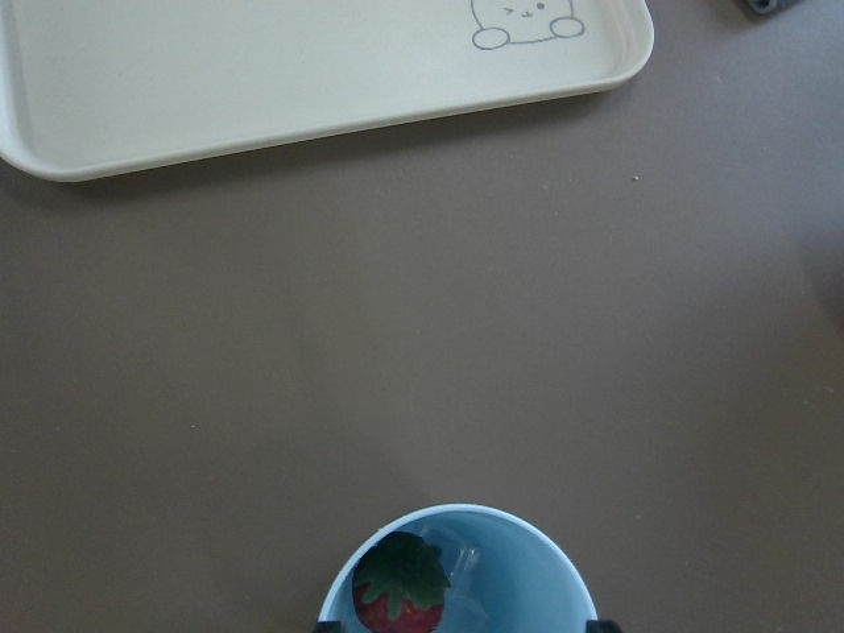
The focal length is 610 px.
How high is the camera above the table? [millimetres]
256
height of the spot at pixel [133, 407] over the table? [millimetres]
0
